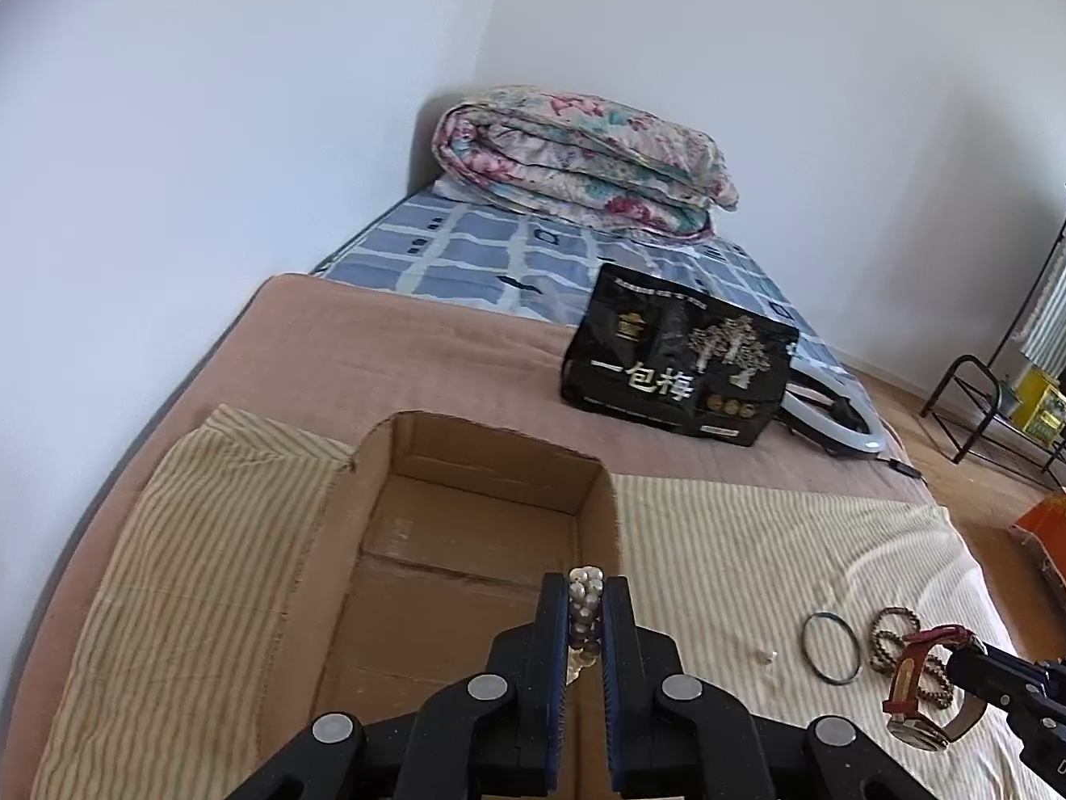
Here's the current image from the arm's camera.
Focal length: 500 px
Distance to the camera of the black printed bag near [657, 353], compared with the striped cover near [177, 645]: farther.
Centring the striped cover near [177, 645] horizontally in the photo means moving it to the right.
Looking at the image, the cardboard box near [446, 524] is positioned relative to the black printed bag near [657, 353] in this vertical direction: down.
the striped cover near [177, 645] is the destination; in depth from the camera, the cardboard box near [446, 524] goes closer
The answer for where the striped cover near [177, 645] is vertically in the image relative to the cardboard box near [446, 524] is down.
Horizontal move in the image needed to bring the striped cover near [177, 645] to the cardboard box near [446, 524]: right.
